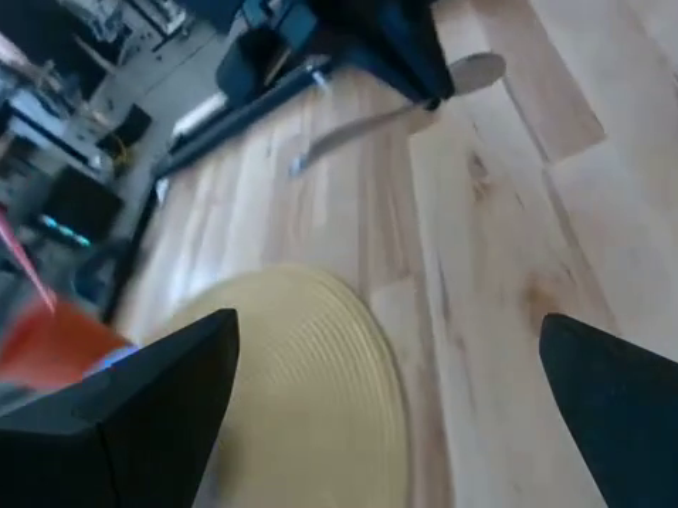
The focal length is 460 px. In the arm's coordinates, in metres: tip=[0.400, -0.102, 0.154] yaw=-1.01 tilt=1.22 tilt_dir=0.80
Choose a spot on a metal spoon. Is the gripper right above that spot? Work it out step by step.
Metal spoon: pixel (475, 70)
Spot straight below the gripper: (562, 506)
Offset right in the picture ≈ 0.040 m (as if seen from straight overhead; perspective puts the point's pixel left of the landing spot)
Offset up in the picture ≈ 0.198 m
Picture right, in the arm's axes = (cos(yaw), sin(yaw)) = (cos(-1.01), sin(-1.01)) = (0.532, -0.847)
Picture up, in the arm's axes = (-sin(yaw), cos(yaw)) = (0.847, 0.532)
Move = offset right · picture right + offset up · picture up = 0.040 · (0.532, -0.847) + 0.198 · (0.847, 0.532) = (0.189, 0.071) m
New position = tip + move = (0.400, -0.102) + (0.189, 0.071) = (0.589, -0.031) m
Distance to move = √(0.189² + 0.071²) = 0.202 m
Lined up (within 0.02 m)? 0.202 ≥ 0.02, so no
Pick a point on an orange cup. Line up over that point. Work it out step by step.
Orange cup: pixel (57, 344)
Spot straight below the gripper: (562, 506)
Offset right in the picture ≈ -0.335 m
Offset up in the picture ≈ 0.153 m
Picture right, in the arm's axes = (cos(yaw), sin(yaw)) = (cos(-1.01), sin(-1.01)) = (0.532, -0.847)
Picture up, in the arm's axes = (-sin(yaw), cos(yaw)) = (0.847, 0.532)
Move = offset right · picture right + offset up · picture up = -0.335 · (0.532, -0.847) + 0.153 · (0.847, 0.532) = (-0.049, 0.365) m
New position = tip + move = (0.400, -0.102) + (-0.049, 0.365) = (0.351, 0.263) m
Distance to move = √((-0.049)² + 0.365²) = 0.368 m
Lined up already (within 0.02 m)? 0.368 ≥ 0.02, so no
